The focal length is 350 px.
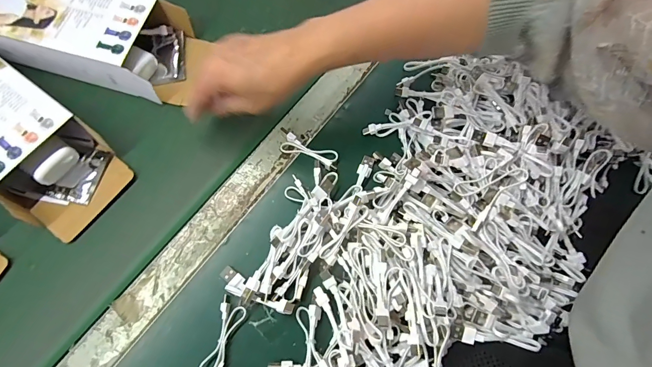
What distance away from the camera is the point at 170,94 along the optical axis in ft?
1.33

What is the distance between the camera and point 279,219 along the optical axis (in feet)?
1.18

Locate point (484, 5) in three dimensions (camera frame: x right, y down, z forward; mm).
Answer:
(126, -142, 282)

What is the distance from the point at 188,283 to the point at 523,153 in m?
0.34

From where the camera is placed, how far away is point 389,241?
1.092 ft

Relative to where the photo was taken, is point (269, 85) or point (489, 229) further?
point (489, 229)

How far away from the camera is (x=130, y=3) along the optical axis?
15.18 inches

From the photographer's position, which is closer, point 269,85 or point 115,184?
point 269,85

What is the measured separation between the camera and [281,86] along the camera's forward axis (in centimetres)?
29.9

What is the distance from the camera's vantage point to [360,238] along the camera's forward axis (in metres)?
0.34

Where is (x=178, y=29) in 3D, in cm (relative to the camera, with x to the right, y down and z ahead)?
(-18.5, -19.2, 42.5)

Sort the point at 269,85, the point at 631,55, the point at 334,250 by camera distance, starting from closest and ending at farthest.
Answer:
1. the point at 631,55
2. the point at 269,85
3. the point at 334,250

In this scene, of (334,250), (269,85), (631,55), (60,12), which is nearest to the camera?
(631,55)

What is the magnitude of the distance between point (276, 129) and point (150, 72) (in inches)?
6.39

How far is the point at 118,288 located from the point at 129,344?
0.05 meters

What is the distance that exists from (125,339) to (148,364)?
0.03 metres

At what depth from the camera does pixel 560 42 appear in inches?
10.60

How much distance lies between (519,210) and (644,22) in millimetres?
183

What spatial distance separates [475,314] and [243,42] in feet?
1.04

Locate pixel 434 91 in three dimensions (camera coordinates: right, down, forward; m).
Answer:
(0.123, -0.105, 0.402)

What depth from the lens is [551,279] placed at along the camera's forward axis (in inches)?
13.67

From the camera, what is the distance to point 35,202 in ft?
1.18

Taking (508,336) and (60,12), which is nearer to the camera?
(508,336)
